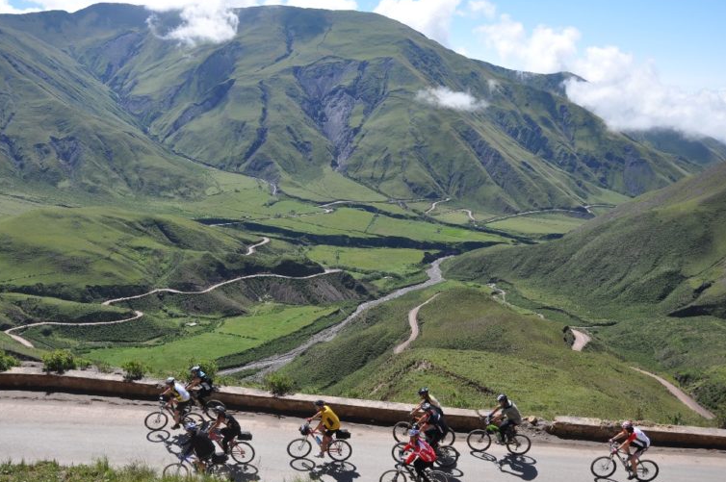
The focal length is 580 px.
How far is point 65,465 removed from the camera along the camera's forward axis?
25.0 metres

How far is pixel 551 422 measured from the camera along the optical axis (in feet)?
105

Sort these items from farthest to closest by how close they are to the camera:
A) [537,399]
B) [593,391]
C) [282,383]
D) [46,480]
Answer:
[593,391] > [537,399] > [282,383] > [46,480]

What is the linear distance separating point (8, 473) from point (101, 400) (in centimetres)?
817

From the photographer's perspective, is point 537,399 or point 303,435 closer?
point 303,435

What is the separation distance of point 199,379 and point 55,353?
33.9 feet

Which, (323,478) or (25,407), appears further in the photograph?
(25,407)

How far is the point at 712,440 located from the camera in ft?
101

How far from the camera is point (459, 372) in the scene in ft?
214

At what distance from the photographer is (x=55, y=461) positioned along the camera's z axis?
2463 cm

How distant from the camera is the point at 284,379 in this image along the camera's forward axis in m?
32.1

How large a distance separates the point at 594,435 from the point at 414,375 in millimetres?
35460

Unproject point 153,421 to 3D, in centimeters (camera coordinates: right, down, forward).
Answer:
(-1062, 920, 2912)

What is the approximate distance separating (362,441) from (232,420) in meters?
7.19

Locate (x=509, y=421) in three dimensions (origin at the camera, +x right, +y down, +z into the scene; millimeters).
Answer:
(7178, 8898, 28701)

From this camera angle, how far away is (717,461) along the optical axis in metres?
29.3

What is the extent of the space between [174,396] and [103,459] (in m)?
4.15

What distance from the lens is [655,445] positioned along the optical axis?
30866 mm

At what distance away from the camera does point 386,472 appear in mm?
24836

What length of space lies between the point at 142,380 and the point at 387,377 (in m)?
41.3

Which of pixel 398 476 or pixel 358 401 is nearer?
pixel 398 476

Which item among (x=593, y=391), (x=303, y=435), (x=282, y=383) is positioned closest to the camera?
(x=303, y=435)

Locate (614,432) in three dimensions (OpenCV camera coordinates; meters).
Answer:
(13.15, 10.06, 30.82)
